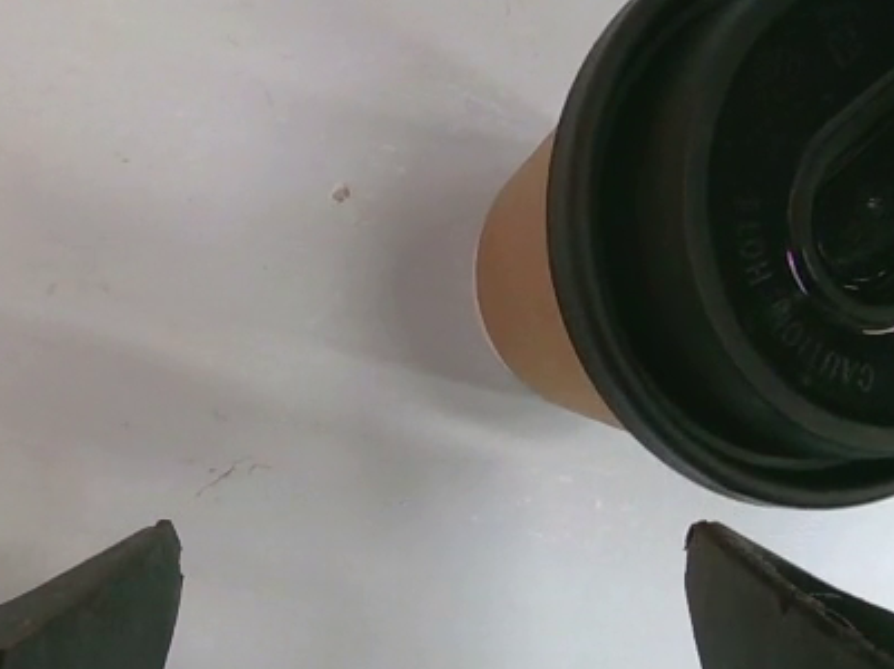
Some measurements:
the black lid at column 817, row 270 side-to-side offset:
right: 53 millimetres
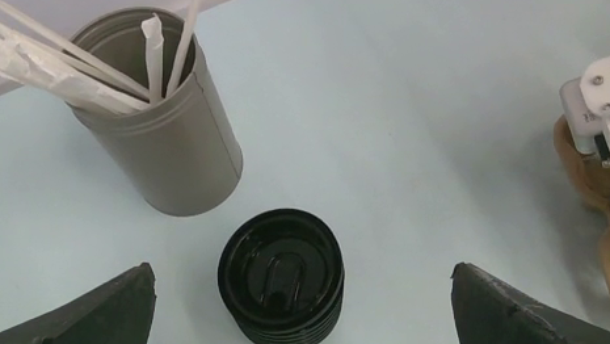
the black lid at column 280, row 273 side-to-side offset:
left: 17 millimetres
